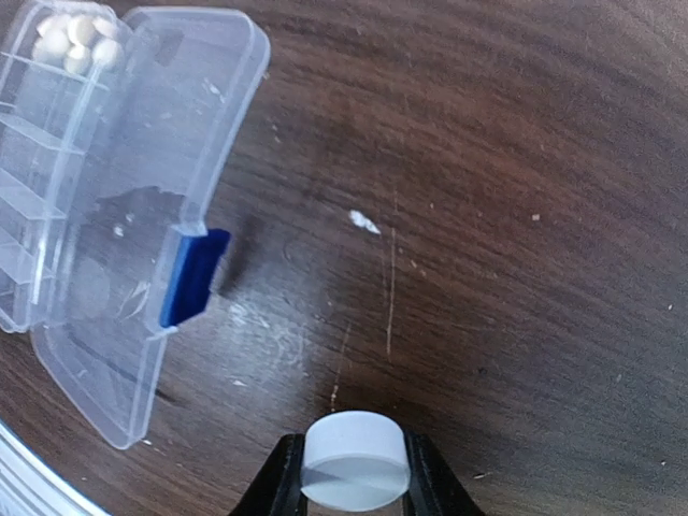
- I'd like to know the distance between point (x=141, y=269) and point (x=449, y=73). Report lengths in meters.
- 0.113 m
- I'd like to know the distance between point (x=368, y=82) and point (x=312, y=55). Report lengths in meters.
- 0.019 m
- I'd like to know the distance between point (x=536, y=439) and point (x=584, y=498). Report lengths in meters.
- 0.046 m
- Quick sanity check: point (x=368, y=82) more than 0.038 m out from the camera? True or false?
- True
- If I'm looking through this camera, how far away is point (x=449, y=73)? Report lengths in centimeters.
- 9.2 cm
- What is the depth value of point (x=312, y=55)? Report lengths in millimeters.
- 95 mm
